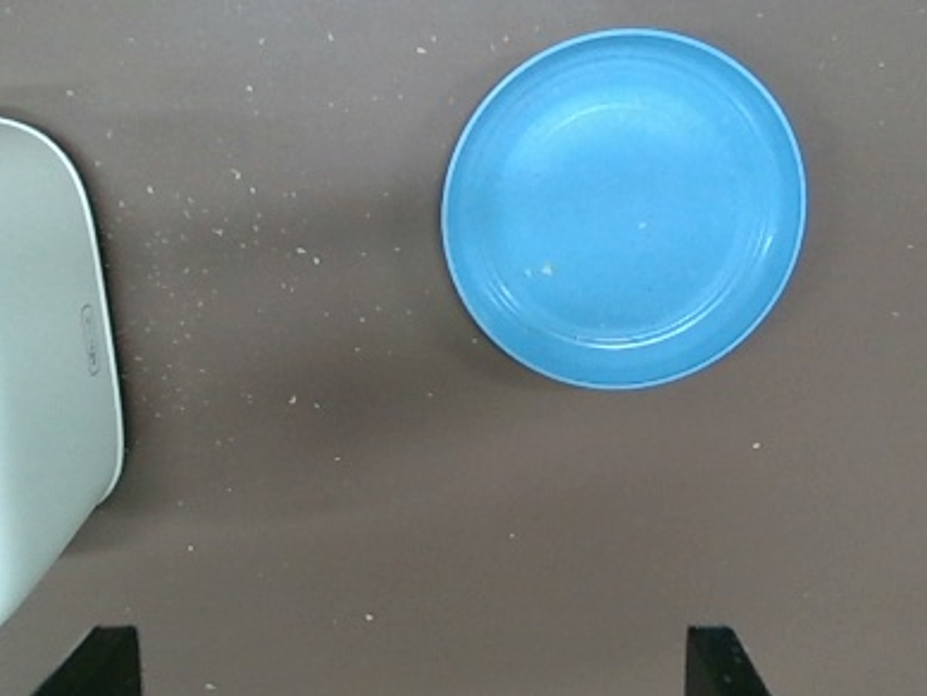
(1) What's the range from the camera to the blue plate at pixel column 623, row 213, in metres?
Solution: It's roughly 0.518 metres from the lens.
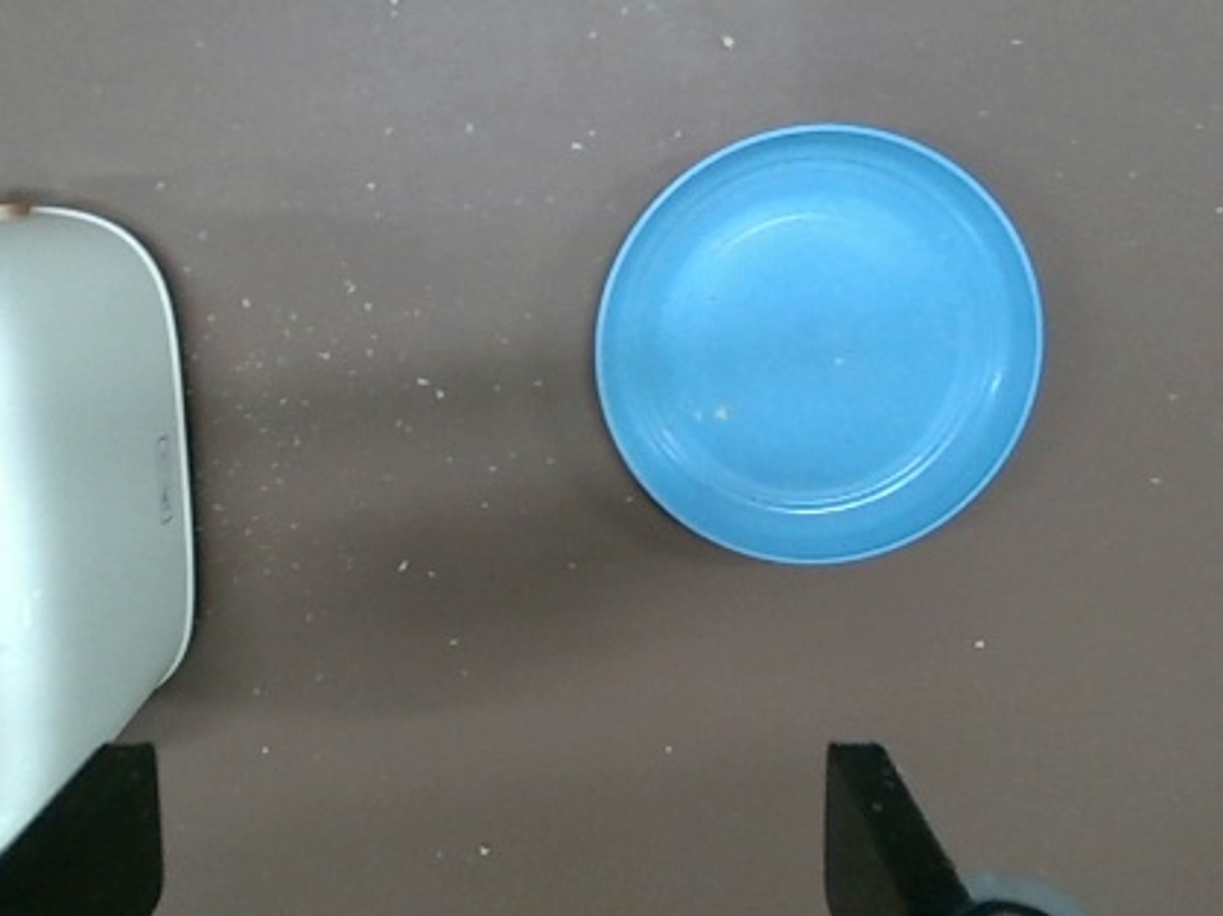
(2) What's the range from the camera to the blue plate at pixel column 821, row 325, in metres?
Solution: It's roughly 0.517 metres from the lens.
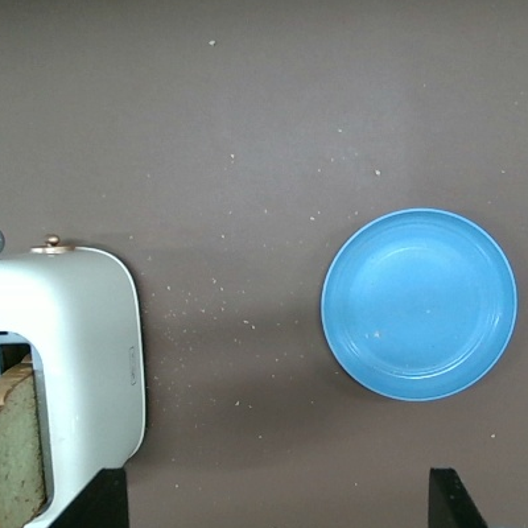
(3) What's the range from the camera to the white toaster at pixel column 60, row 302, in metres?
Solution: It's roughly 0.383 metres from the lens.
